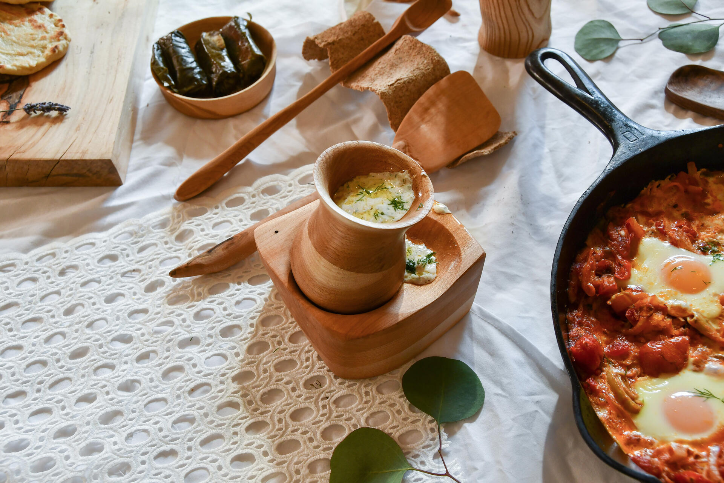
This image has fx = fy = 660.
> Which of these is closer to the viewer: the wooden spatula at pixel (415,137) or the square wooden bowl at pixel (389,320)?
The square wooden bowl.
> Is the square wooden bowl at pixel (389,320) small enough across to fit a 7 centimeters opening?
Nope.
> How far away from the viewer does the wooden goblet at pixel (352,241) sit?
Around 40.2 centimeters.
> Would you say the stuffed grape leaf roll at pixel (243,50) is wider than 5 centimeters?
Nope.
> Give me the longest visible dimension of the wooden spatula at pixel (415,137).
Around 32.3 centimeters.
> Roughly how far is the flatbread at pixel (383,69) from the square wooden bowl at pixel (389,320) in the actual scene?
Around 28.7 centimeters.
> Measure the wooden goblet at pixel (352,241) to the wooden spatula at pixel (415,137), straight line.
Around 21.9 centimeters.
